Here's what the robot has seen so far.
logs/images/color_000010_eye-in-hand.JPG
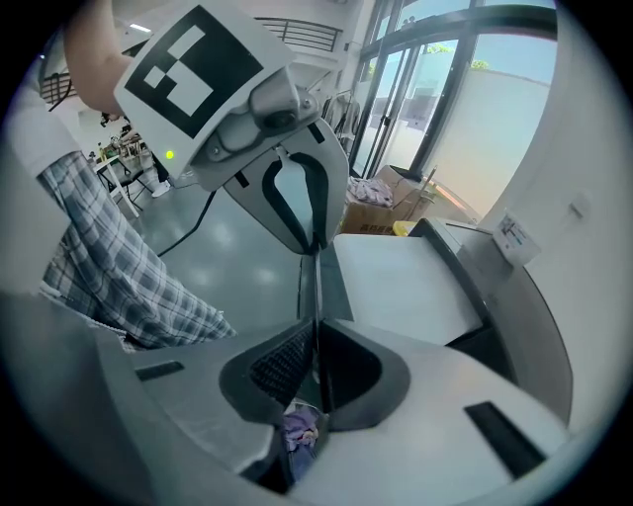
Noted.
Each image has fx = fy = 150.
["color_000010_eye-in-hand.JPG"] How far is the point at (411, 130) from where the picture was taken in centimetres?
137.3 centimetres
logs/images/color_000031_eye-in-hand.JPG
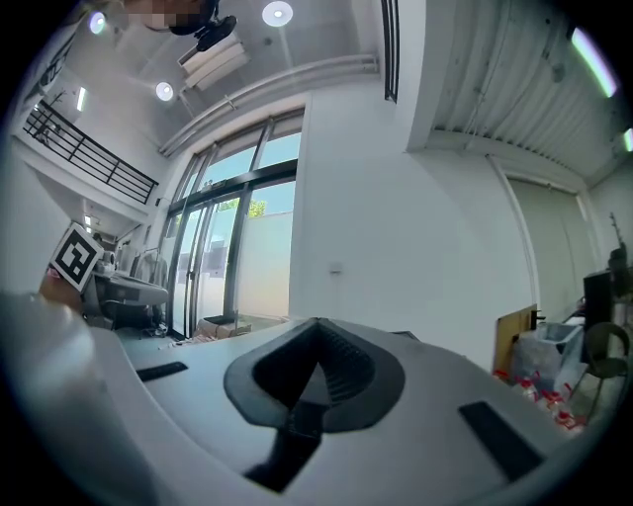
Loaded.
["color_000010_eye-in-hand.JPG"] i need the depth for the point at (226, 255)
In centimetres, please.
105.4 centimetres
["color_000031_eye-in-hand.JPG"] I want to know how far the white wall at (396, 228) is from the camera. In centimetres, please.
111.5 centimetres
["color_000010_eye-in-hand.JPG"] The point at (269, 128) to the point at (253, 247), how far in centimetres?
118.9 centimetres
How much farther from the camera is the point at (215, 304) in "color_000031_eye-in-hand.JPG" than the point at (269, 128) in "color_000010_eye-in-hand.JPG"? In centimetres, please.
170.7 centimetres
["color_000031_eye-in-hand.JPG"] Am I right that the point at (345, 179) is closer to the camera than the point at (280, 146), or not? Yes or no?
yes
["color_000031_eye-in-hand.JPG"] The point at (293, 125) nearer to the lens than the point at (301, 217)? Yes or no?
no
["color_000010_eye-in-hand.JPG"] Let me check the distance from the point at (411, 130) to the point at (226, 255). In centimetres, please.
240.3 centimetres
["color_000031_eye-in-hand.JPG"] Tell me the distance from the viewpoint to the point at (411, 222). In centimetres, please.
109.4 centimetres
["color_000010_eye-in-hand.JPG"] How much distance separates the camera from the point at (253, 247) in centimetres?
115.3 centimetres
